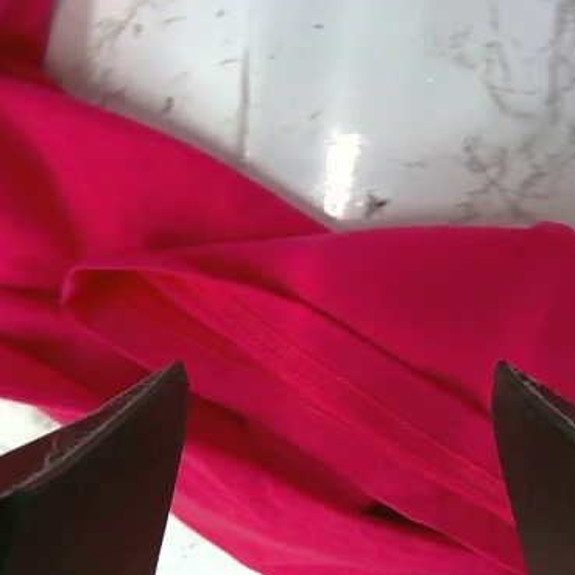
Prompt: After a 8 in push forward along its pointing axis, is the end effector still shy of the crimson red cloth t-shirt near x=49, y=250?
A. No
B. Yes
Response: A. No

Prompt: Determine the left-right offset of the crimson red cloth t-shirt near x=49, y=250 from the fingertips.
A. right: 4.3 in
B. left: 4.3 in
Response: B. left: 4.3 in

